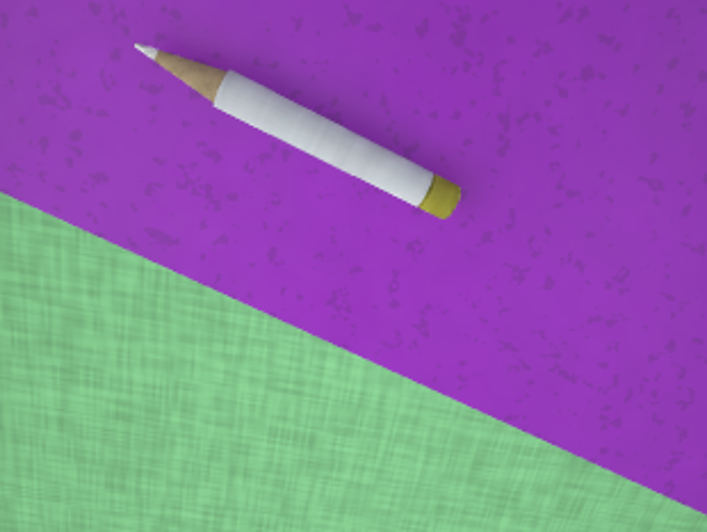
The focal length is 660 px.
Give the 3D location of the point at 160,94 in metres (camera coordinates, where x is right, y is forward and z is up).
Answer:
(-0.058, 0.202, 0.051)

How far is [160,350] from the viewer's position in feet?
0.798

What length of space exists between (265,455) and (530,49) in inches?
7.01

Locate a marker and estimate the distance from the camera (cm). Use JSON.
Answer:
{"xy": [313, 133], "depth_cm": 19.2}

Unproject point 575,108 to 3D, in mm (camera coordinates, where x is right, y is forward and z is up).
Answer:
(68, 195, 48)

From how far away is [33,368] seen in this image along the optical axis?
25.0cm

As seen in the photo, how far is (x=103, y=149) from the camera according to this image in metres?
0.210

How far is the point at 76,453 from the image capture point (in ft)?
0.872

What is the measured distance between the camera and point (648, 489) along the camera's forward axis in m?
0.259

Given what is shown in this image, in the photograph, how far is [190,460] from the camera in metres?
0.264

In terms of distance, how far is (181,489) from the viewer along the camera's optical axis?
0.890 ft

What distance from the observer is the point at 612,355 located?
23.1 cm
